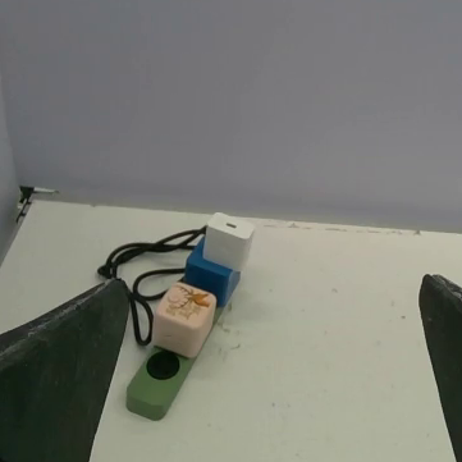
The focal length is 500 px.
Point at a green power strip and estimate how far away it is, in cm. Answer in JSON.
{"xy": [156, 383], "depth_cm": 54.4}
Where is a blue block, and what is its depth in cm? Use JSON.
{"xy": [205, 274], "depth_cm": 61.8}
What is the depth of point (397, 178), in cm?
88.6
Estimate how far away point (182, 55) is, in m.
0.711
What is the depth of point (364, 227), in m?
0.892
